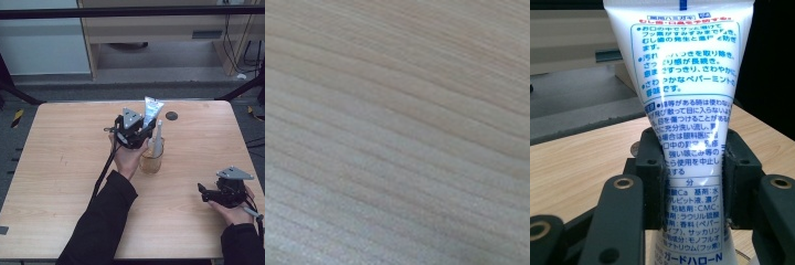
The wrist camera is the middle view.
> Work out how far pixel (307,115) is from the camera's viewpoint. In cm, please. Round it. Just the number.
15
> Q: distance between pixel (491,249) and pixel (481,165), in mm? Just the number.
28
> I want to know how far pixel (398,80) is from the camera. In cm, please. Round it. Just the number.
16
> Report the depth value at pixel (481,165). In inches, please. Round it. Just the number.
6
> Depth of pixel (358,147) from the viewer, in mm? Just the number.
146
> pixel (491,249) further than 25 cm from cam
No.
